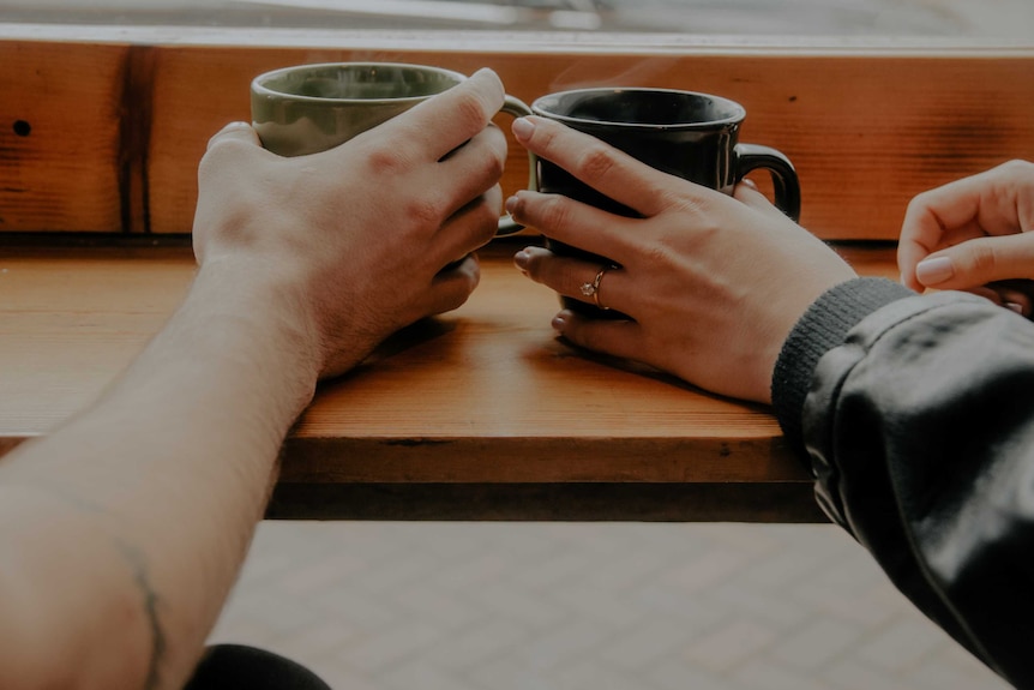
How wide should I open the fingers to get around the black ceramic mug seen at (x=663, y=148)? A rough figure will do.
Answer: 11 cm
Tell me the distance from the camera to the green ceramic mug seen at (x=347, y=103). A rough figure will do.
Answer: 67 cm
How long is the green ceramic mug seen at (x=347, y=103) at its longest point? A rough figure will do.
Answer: 13 cm
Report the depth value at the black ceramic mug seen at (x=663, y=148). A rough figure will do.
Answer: 68 cm
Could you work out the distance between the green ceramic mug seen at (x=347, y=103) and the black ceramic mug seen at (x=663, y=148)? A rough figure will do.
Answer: 14 cm
